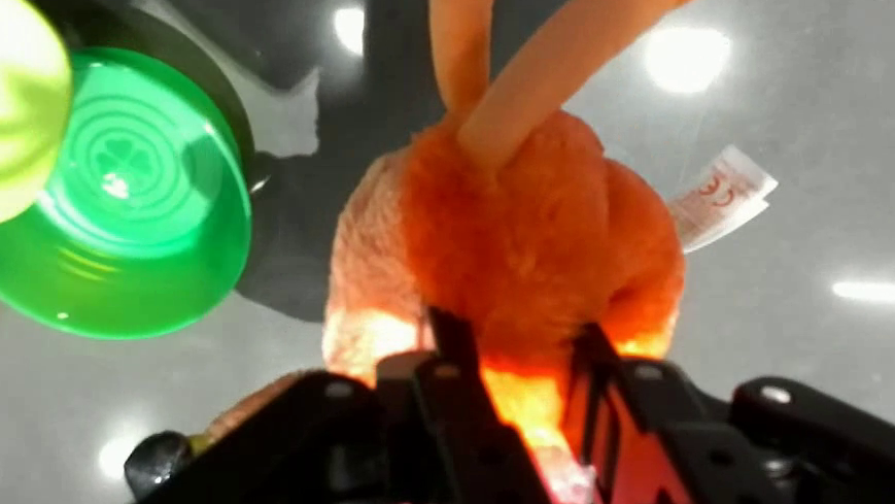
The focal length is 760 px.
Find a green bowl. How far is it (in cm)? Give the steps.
Position in the image: (116, 261)
Edge pixels: (41, 322), (207, 98)
Span in the image = √((207 − 41)² + (322 − 98)²) = 279 px
True span ≈ 11.9 cm
Depth = focal length × true span / span in the image = 760 × 11.9 / 279 = 32.4 cm
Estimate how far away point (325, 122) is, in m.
0.314
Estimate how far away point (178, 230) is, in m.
0.338
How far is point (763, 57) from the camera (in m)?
0.295
